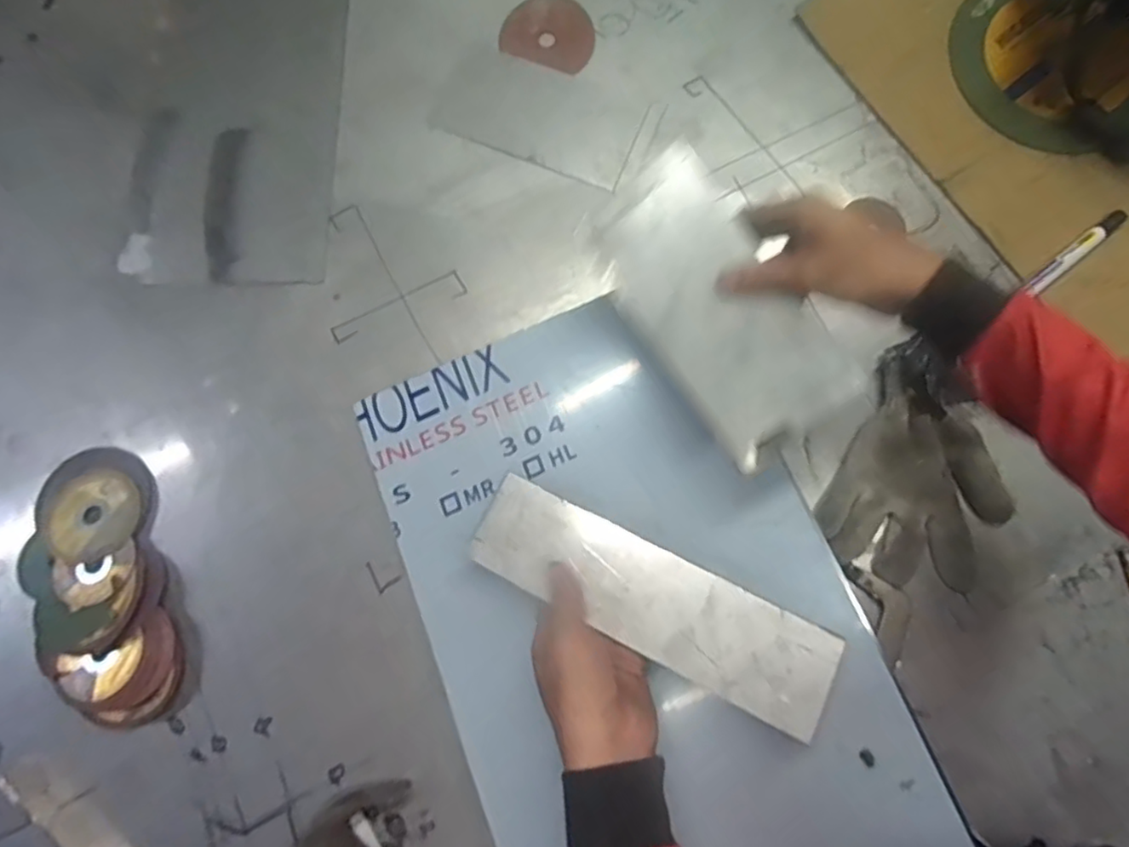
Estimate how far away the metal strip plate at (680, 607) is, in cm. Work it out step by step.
Edges: (482, 519), (828, 693)
True span ≈ 28.1 cm
Span in the image = sqrt((828 - 482)^2 + (693 - 519)^2) = 387 px
Focal length ≈ 630 px
Depth = focal length * true span / span in the image = 630 * 28.1 / 387 = 45.7 cm
